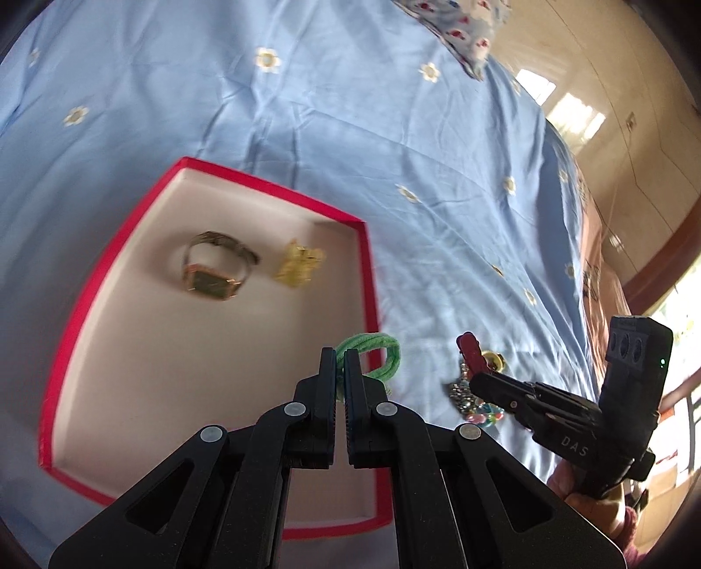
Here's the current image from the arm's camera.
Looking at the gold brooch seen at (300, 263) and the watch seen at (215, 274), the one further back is the gold brooch.
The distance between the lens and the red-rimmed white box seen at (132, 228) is sixteen centimetres.
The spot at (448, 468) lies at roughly six centimetres from the camera.
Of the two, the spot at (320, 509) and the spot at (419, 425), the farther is the spot at (320, 509).
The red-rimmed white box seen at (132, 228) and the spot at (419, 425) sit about twenty-two centimetres from each other.
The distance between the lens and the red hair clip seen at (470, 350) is eighteen centimetres.
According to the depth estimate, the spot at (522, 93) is forty-six centimetres from the camera.
